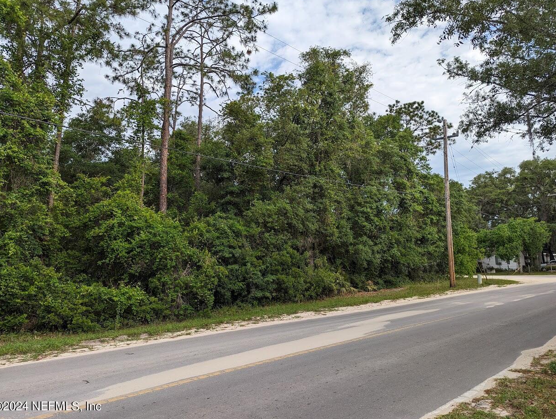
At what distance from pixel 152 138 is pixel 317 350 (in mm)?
18692

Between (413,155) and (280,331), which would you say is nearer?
(280,331)

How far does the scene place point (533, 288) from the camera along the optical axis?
20.8m

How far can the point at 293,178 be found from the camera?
1980 centimetres

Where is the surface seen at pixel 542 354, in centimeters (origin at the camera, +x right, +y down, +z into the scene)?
(508, 277, 657)

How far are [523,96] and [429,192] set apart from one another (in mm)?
21115

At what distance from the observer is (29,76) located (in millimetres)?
14923

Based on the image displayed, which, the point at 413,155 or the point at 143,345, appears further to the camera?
the point at 413,155

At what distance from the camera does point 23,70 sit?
14540 mm

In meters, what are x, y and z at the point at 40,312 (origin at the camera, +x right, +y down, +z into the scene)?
(-7.06, 3.05, 10.18)

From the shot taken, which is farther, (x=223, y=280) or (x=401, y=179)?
(x=401, y=179)

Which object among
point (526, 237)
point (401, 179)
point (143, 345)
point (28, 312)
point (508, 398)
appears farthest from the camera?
point (526, 237)

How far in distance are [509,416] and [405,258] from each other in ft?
66.2

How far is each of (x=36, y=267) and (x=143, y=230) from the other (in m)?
3.34

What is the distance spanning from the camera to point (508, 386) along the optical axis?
4.88 m

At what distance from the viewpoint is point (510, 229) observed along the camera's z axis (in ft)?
133

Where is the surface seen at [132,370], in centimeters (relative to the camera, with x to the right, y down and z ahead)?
(-246, 272, 580)

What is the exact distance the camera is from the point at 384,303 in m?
15.7

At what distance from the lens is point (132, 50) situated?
17732 mm

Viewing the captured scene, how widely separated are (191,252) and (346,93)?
16.0m

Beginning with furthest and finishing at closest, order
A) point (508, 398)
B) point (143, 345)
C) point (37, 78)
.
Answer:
point (37, 78) → point (143, 345) → point (508, 398)

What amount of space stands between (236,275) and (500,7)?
1189 centimetres

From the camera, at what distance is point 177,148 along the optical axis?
75.8 ft
